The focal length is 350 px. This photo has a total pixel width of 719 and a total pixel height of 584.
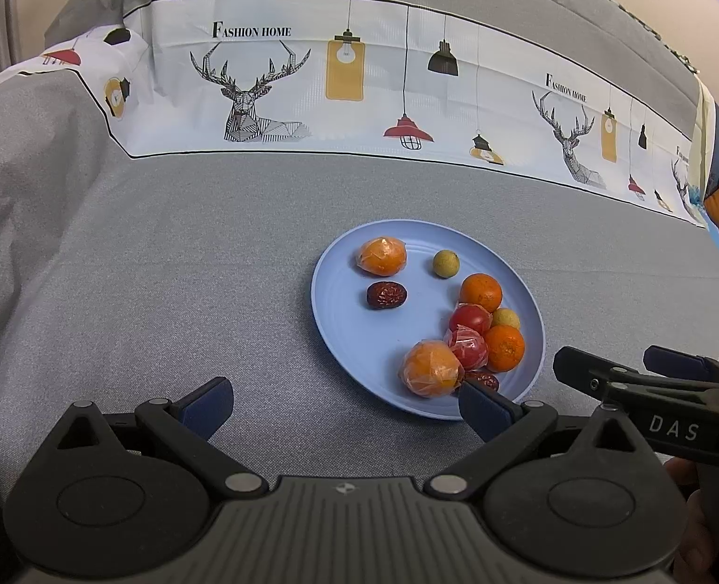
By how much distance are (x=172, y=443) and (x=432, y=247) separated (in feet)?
0.998

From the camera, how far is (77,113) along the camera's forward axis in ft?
0.866

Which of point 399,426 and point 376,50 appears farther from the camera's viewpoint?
point 376,50

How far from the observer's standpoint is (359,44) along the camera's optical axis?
1.521 feet

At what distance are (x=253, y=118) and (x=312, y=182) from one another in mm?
178

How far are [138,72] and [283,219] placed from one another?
0.381 metres

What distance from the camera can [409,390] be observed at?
240 mm

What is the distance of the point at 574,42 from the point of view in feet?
1.618

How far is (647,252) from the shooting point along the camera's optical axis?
46.1 cm

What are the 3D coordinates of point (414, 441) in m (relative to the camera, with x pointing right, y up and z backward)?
(0.037, -0.100, -0.218)

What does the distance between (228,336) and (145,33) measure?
530mm

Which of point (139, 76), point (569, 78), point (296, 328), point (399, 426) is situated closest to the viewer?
point (399, 426)

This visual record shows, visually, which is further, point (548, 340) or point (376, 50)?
point (376, 50)

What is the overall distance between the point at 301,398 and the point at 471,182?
0.380 m

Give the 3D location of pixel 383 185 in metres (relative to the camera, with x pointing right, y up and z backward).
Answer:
(0.030, 0.130, -0.413)

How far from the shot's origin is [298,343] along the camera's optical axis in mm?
254

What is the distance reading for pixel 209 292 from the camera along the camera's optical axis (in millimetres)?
269

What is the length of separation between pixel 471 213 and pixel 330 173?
18.0 centimetres

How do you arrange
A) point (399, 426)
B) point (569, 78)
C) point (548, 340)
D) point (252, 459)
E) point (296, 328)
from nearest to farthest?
point (252, 459) → point (399, 426) → point (296, 328) → point (548, 340) → point (569, 78)

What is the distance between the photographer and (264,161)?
1.344ft

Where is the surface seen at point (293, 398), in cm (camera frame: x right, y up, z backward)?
(-4.4, -7.2, -22.5)

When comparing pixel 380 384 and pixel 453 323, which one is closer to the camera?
pixel 380 384

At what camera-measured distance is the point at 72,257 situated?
0.261 m
